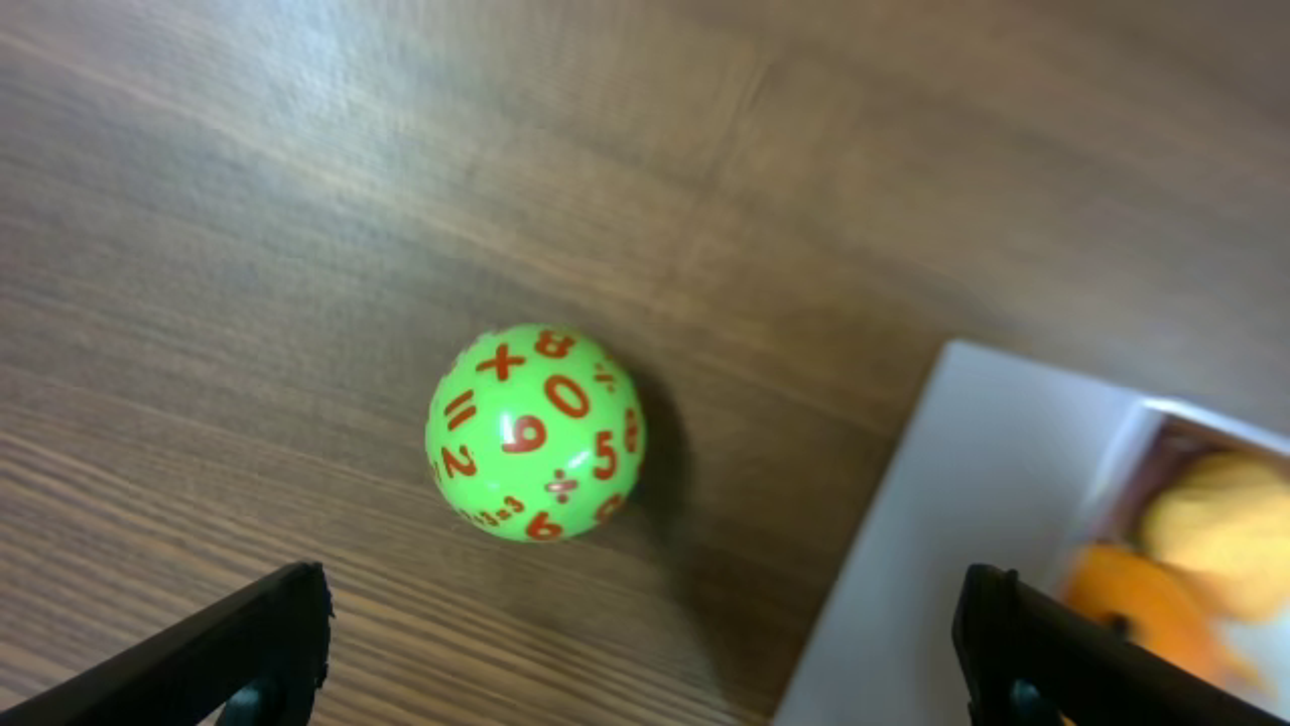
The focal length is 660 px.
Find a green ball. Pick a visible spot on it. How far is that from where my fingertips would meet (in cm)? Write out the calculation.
Where the fingertips would meet: at (641, 596), depth ≈ 9.5 cm
Green ball: at (535, 426), depth ≈ 17.3 cm
Forward = object depth - fingertip depth = 17.3 - 9.5 = 7.8 cm
Right of the fingertips ≈ -2.9 cm
Down from the fingertips ≈ -1.7 cm
Total distance = √(forward² + right² + down²) = √(7.8² + (-2.9)² + (-1.7)²) = 8.5 cm
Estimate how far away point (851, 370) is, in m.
0.24
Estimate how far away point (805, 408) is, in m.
0.24
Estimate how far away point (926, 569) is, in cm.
19.9
